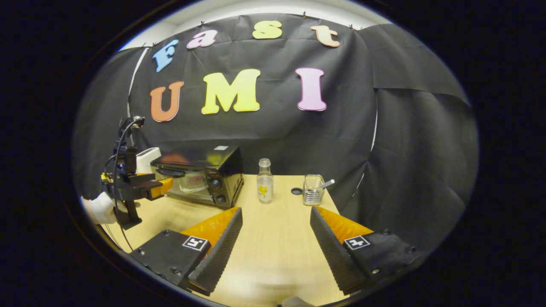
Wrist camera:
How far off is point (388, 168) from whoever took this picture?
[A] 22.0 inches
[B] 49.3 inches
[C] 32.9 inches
[A]

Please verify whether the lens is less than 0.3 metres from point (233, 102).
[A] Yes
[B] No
[B]

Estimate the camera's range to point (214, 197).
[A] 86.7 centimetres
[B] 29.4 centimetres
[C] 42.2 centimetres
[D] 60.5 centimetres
[C]

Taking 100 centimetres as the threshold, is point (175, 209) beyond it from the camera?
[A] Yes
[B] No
[B]

